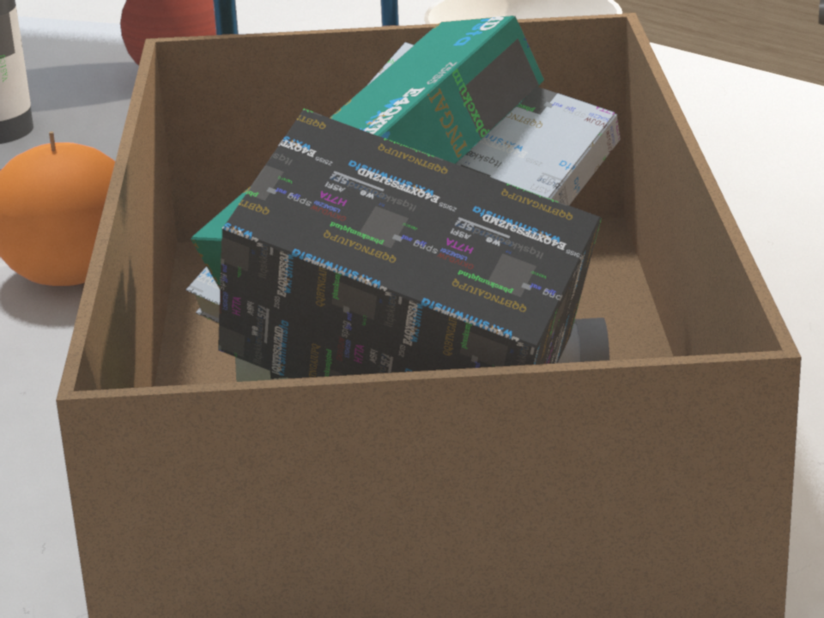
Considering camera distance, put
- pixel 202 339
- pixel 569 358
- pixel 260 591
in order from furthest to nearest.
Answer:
pixel 202 339 > pixel 569 358 > pixel 260 591

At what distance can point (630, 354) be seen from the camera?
89.2 centimetres

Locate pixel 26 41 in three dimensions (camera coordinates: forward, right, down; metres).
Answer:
(1.309, -0.273, -0.189)

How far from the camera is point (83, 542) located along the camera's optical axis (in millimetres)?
667

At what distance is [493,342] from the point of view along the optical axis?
2.148 feet

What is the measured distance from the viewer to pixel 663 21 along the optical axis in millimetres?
3253

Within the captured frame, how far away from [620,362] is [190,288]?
24.4cm

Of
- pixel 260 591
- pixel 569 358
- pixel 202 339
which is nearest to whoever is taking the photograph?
pixel 260 591

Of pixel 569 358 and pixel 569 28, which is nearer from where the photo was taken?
pixel 569 358

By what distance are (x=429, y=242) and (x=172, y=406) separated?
0.366 ft

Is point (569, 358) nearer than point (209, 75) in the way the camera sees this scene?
Yes

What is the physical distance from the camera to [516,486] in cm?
66.4

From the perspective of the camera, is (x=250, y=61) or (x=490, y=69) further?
(x=250, y=61)

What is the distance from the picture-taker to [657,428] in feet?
2.152

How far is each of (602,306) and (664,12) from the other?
2442 mm

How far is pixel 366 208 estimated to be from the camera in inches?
26.87

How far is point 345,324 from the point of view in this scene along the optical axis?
681 mm

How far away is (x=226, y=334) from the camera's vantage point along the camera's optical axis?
2.341 ft

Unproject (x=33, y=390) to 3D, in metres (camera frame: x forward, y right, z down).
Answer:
(0.891, -0.182, 0.039)

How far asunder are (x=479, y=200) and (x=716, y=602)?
0.573 feet

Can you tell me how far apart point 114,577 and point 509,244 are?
18.9 cm

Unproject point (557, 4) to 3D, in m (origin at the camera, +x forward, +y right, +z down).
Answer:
(1.275, 0.100, -0.210)

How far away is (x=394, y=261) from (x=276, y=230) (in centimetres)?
4.4
